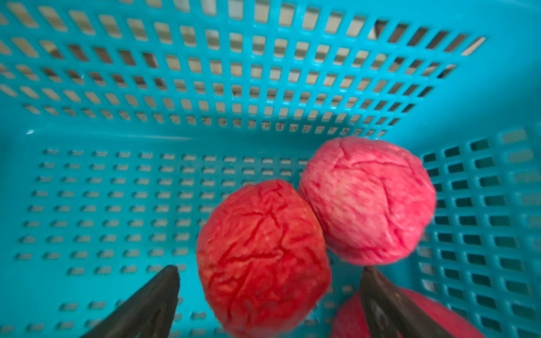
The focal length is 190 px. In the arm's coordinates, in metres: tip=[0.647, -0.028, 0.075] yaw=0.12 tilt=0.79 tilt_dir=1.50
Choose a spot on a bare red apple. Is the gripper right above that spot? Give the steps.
Bare red apple: pixel (263, 257)
Spot straight below the gripper: (270, 274)
Gap right in the picture ≈ -0.006 m
Gap up in the picture ≈ 0.010 m
Picture right, in the arm's axes = (cos(yaw), sin(yaw)) = (cos(0.12), sin(0.12)) = (0.993, 0.120)
Picture up, in the arm's axes = (-sin(yaw), cos(yaw)) = (-0.120, 0.993)
Move = gap right * picture right + gap up * picture up = -0.006 * (0.993, 0.120) + 0.010 * (-0.120, 0.993) = (-0.007, 0.009) m
Target = tip + move = (0.647, -0.028) + (-0.007, 0.009) = (0.640, -0.019) m
Length of the move = sqrt((-0.007)^2 + 0.009^2) = 0.011 m
Lined up (within 0.02 m)? 0.011 < 0.02, so yes
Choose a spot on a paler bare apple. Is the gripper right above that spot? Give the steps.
Paler bare apple: pixel (365, 201)
Spot straight below the gripper: (270, 274)
Gap right in the picture ≈ 0.042 m
Gap up in the picture ≈ 0.031 m
Picture right, in the arm's axes = (cos(yaw), sin(yaw)) = (cos(0.12), sin(0.12)) = (0.993, 0.120)
Picture up, in the arm's axes = (-sin(yaw), cos(yaw)) = (-0.120, 0.993)
Move = gap right * picture right + gap up * picture up = 0.042 * (0.993, 0.120) + 0.031 * (-0.120, 0.993) = (0.038, 0.036) m
Target = tip + move = (0.647, -0.028) + (0.038, 0.036) = (0.685, 0.008) m
Length of the move = sqrt(0.038^2 + 0.036^2) = 0.052 m
Lined up (within 0.02 m)? 0.052 >= 0.02, so no
